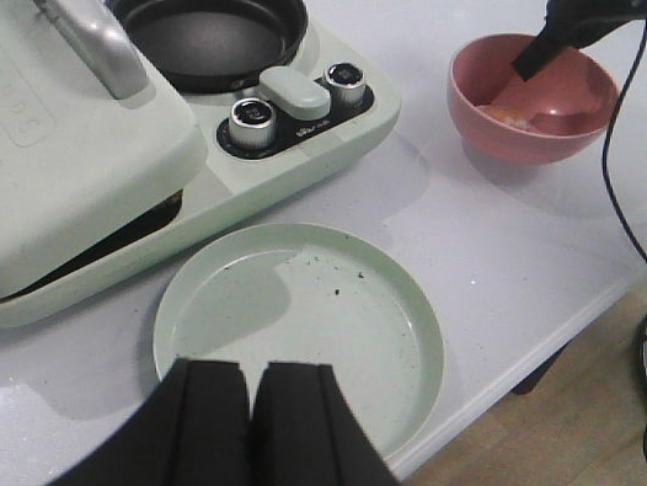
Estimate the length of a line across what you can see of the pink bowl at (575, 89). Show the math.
Real size ≈ 12.6 cm
Edge pixels: (449, 78), (606, 124)
Apparent size = sqrt((606 - 449)^2 + (124 - 78)^2) = 164 px
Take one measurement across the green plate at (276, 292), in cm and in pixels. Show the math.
Real size ≈ 18.2 cm
Edge pixels: (175, 276), (441, 371)
Apparent size = sqrt((441 - 175)^2 + (371 - 276)^2) = 282 px
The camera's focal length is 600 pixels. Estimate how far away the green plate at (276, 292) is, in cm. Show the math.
Depth = focal length * real size / apparent size = 600 * 18.2 / 282 = 38.7 cm
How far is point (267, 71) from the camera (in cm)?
42.8
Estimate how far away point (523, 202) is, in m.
0.489
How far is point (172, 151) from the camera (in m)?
0.341
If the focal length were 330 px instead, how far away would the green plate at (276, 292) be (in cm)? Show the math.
Depth = focal length * real size / apparent size = 330 * 18.2 / 282 = 21.3 cm
